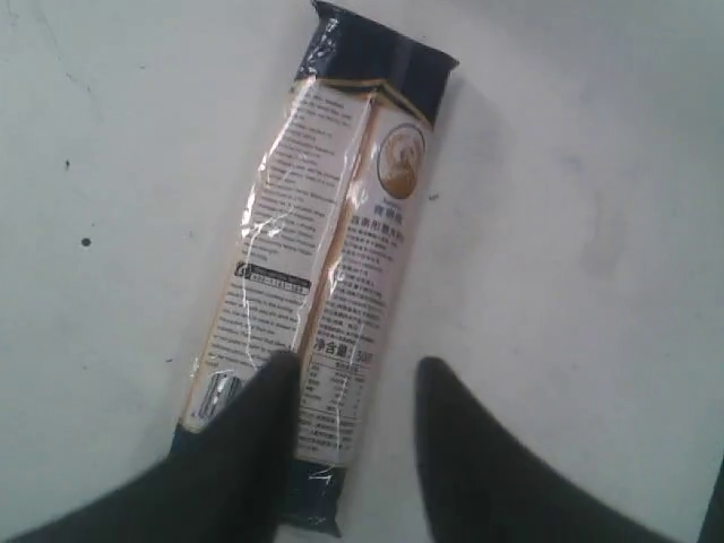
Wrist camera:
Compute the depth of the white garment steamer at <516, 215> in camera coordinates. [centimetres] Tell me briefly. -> This photo doesn't show any white garment steamer.
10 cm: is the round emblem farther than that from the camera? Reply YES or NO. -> YES.
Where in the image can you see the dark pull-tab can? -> I don't see any dark pull-tab can in this image.
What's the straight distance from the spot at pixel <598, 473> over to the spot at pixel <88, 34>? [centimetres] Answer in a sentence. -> The vector from the spot at pixel <598, 473> to the spot at pixel <88, 34> has a length of 39.7 cm.
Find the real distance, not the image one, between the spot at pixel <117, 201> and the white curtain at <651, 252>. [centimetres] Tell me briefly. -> No white curtain in view, so I can't say.
